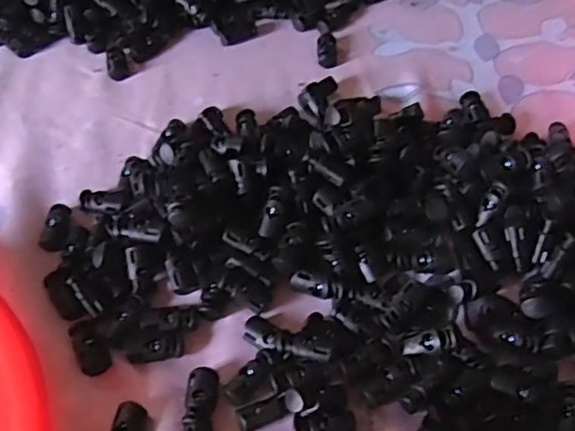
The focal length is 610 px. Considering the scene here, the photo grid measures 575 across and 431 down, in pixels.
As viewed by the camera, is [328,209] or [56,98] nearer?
[328,209]

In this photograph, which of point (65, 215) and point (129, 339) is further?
point (65, 215)

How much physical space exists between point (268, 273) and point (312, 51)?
19.1 centimetres

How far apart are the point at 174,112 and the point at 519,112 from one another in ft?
0.726

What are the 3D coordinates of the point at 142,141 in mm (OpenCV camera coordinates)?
(-91, -47, 383)

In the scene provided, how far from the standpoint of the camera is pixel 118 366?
0.289 metres

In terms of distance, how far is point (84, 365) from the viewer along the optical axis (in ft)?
0.926

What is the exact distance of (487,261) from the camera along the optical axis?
1.019 feet

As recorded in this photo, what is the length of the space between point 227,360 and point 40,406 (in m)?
0.085

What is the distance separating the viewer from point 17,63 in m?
0.433

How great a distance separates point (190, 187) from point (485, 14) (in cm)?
27.4

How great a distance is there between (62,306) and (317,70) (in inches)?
9.05

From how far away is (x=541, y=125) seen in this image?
375 millimetres

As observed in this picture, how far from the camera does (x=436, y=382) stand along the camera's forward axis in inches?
10.49

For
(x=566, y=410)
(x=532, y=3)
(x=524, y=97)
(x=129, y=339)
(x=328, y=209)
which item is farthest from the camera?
(x=532, y=3)

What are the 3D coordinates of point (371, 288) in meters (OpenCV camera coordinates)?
(0.043, 0.037, 0.308)

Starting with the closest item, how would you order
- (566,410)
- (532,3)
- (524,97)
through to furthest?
1. (566,410)
2. (524,97)
3. (532,3)

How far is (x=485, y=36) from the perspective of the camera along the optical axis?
0.437 m

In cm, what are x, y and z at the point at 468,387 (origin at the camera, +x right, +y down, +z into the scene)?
(8.1, 7.7, 26.9)

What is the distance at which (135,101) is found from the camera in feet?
1.335

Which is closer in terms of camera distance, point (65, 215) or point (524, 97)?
point (65, 215)

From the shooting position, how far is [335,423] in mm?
263
